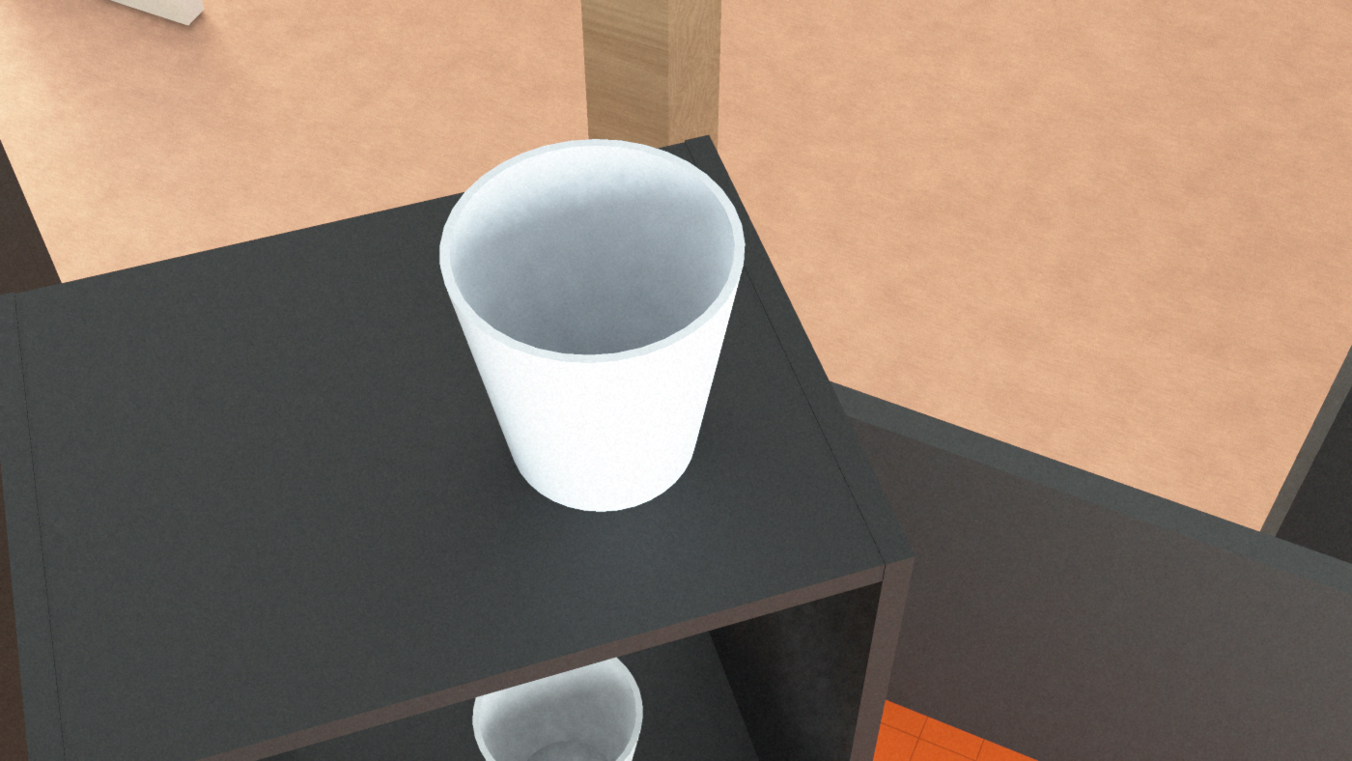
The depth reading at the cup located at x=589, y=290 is 56.8 centimeters.
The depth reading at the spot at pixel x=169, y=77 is 271.6 centimeters.
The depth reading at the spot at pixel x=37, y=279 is 130.1 centimeters.
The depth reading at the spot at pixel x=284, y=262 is 62.6 centimeters.
